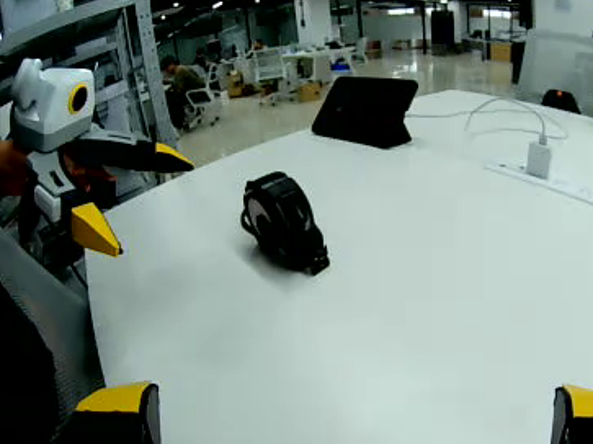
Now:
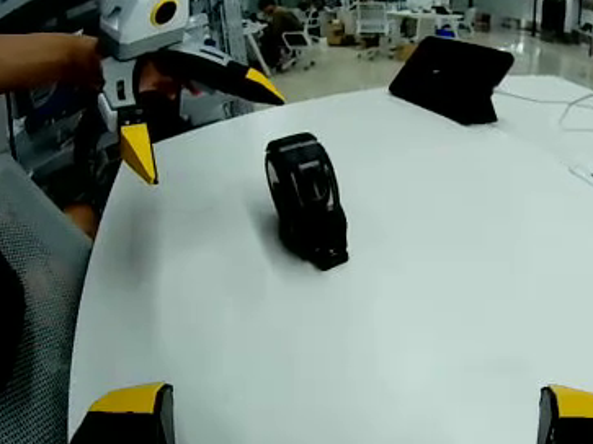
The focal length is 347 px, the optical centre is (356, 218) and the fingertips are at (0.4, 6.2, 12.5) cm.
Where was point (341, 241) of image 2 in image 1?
[322, 250]
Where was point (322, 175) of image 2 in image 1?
[300, 200]
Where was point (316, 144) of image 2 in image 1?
[288, 179]
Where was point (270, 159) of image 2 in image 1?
[251, 197]
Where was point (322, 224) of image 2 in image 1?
[305, 240]
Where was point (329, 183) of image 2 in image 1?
[305, 206]
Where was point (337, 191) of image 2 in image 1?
[311, 212]
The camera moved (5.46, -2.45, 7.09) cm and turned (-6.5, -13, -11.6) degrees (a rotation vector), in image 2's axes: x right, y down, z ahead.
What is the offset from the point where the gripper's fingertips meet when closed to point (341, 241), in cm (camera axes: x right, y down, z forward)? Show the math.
Match in image 1: (322, 250)
Lens distortion: small
With the camera's turn undone = (322, 250) rotated by (6.5, 13, 11.6) degrees = (399, 211)
Parallax in x = 399 − 341 = 58 px
Pixels from centre = 399 − 356 = 43 px
Depth = (focal length × move right − pixels from centre × move ahead) / parallax = (347 × 5.46 − 43 × 7.09) / 58 = (1894.62 − 304.87) / 58 = 1589.75 / 58 = 27.4 cm
Right of the camera = (x − centre x) × depth / focal length = (341 − 356) × 27.4 / 347 = -1.2 cm
Down from the camera = (y − centre y) × depth / focal length = (241 − 218) × 27.4 / 347 = 1.8 cm
Offset = (right, down, depth) − fingertips = (-1.2, 1.8, 27.4) − (0.4, 6.2, 12.5) = (-1.6, -4.4, 14.9) cm
If I closed now, would that point be between the fingertips? no
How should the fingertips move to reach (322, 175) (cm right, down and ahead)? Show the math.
Match in image 1: (300, 200)
Lens distortion: small
With the camera's turn undone = (300, 200) rotated by (6.5, 13, 11.6) degrees = (387, 158)
Parallax in x = 387 − 322 = 65 px
Pixels from centre = 387 − 356 = 31 px
Depth = (focal length × move right − pixels from centre × move ahead) / parallax = (347 × 5.46 − 31 × 7.09) / 65 = (1894.62 − 219.79) / 65 = 1674.83 / 65 = 25.8 cm
Right of the camera = (x − centre x) × depth / focal length = (322 − 356) × 25.8 / 347 = -2.5 cm
Down from the camera = (y − centre y) × depth / focal length = (175 − 218) × 25.8 / 347 = -3.2 cm
Offset = (right, down, depth) − fingertips = (-2.5, -3.2, 25.8) − (0.4, 6.2, 12.5) = (-2.9, -9.4, 13.3) cm
If I closed now, would that point be between the fingertips? no
